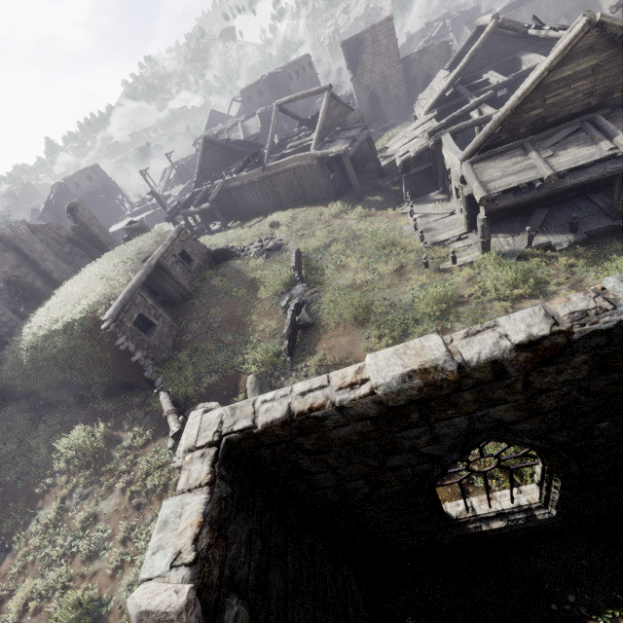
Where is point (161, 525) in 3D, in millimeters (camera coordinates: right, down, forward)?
(-1300, 1847, 2693)

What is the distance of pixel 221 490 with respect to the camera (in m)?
2.94

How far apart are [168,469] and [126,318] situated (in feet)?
19.2

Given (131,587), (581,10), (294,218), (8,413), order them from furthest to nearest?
(581,10) > (294,218) > (8,413) > (131,587)

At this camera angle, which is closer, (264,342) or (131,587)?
(131,587)

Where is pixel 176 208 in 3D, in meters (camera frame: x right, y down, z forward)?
(-13.13, -10.00, 30.34)

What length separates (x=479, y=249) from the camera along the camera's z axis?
45.0 feet

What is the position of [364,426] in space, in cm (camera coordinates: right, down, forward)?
(55, 119, 320)

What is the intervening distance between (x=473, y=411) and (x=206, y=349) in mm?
11482

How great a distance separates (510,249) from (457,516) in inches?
443

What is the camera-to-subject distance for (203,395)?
10984 millimetres

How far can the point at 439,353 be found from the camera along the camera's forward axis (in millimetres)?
2824

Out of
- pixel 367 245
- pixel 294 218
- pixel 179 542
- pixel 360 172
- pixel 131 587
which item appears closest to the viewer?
pixel 179 542

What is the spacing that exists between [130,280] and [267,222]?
12.6 meters

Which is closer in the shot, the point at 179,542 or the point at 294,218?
the point at 179,542

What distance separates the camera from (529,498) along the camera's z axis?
17.1 ft

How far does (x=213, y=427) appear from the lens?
10.9 ft

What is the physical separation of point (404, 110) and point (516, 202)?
117 feet

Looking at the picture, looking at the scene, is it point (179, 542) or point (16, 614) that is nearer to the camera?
point (179, 542)

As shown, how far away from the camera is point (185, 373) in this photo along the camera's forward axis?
11.7 m

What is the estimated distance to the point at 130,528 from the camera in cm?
812

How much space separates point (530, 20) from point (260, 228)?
47.8 metres

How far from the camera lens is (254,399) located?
3379 mm
